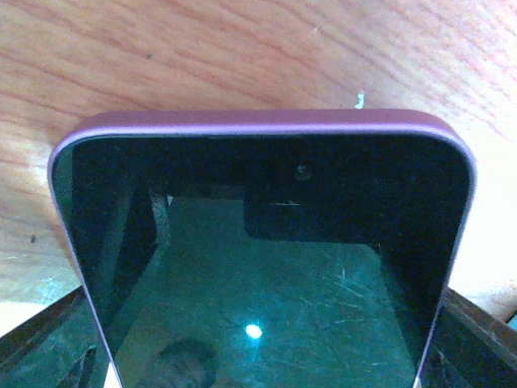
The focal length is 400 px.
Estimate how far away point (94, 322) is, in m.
0.08
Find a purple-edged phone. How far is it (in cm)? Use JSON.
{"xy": [264, 253], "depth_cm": 7.7}
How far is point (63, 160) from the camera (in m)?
0.07
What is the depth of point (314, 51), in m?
0.08
